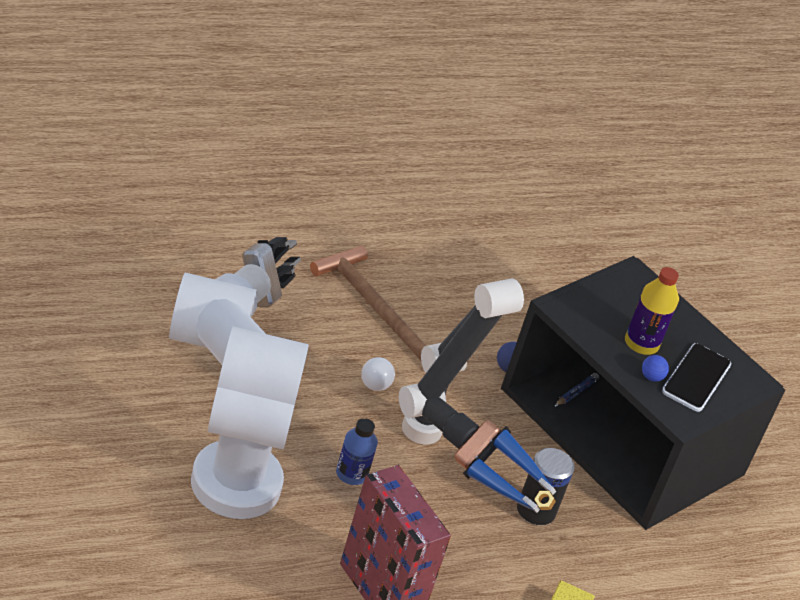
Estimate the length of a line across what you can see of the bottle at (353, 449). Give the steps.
Actual span ≈ 5.1 cm
Endpoints: (342, 446), (373, 455)
Span in pixels = √((373 - 342)² + (455 - 446)²) = 32 px
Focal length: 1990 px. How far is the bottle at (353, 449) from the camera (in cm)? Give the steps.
Distance from the camera = focal length × actual span / span in pixels = 1990 × 5.1 / 32 = 317.2 cm
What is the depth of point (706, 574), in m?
3.23
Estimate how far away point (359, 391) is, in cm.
336.9
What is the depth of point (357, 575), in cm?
304.0
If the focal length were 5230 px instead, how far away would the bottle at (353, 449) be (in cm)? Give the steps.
Distance from the camera = focal length × actual span / span in pixels = 5230 × 5.1 / 32 = 833.5 cm
